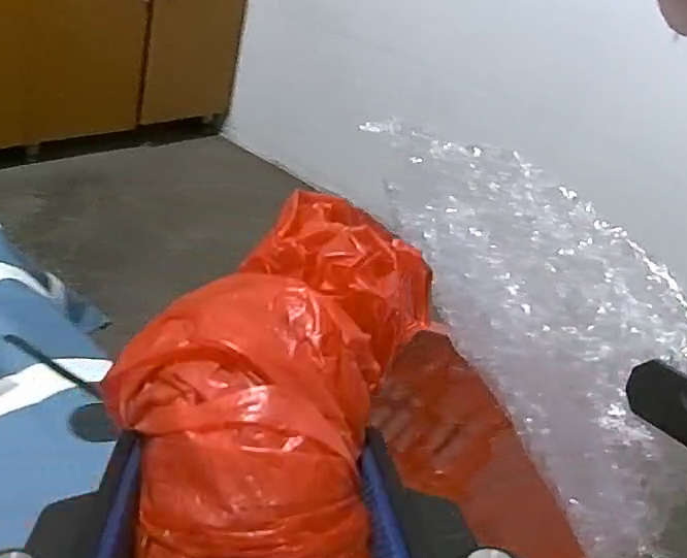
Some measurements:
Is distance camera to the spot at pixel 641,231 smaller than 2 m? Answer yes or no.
yes

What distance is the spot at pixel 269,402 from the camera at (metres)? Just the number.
0.1

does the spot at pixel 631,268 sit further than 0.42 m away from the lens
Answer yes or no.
no

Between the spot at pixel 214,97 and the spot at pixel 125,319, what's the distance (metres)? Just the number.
1.1

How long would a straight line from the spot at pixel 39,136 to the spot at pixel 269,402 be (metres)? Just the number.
1.8

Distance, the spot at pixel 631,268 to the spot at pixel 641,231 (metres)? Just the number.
1.3

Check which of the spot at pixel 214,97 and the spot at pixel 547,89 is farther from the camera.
spot at pixel 214,97

